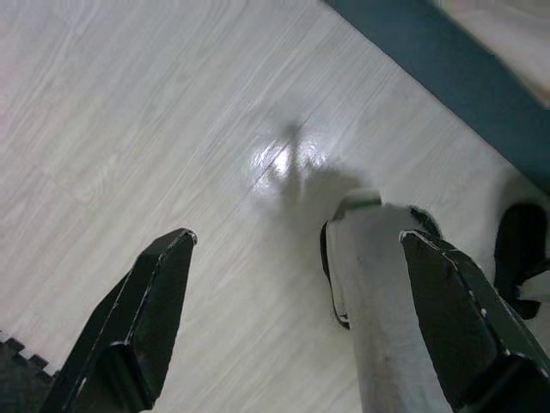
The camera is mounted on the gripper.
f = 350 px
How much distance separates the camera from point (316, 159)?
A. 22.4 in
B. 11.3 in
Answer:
A
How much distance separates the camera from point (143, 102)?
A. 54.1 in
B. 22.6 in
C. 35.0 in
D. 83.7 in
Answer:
B
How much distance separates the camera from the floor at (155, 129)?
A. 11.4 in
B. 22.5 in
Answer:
B
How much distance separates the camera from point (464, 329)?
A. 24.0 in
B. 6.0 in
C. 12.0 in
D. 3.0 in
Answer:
D
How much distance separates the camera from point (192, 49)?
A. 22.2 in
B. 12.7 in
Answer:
A
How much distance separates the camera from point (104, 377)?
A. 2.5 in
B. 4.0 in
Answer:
A
